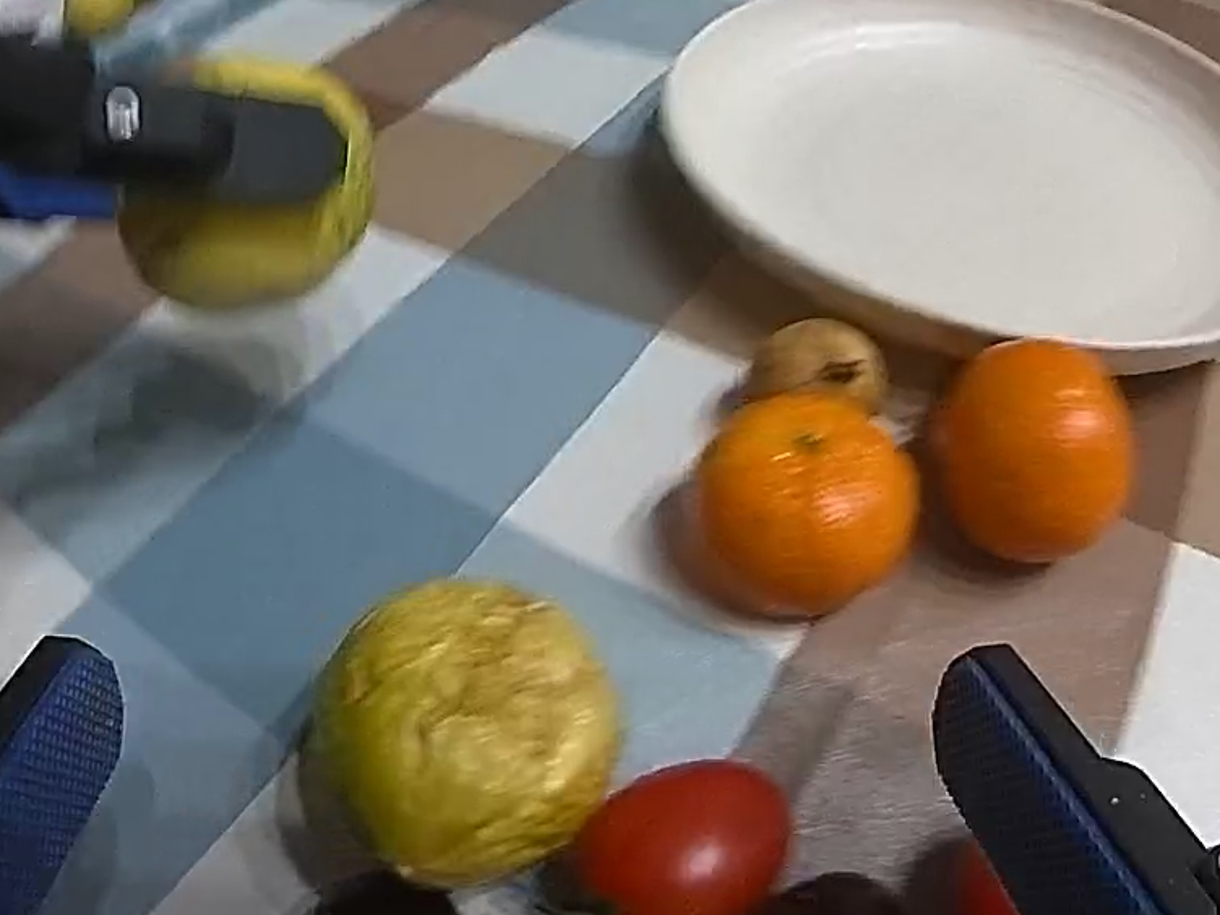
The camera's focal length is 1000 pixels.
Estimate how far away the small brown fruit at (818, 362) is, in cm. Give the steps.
Real size ≈ 2.8 cm
Endpoints: (756, 354), (886, 371)
Apparent size = √((886 − 756)² + (371 − 354)²) = 131 px
Distance = focal length × real size ÷ apparent size = 1000 × 2.8 ÷ 131 = 21.4 cm
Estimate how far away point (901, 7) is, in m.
0.324
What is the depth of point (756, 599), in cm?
17.3
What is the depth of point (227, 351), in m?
0.258
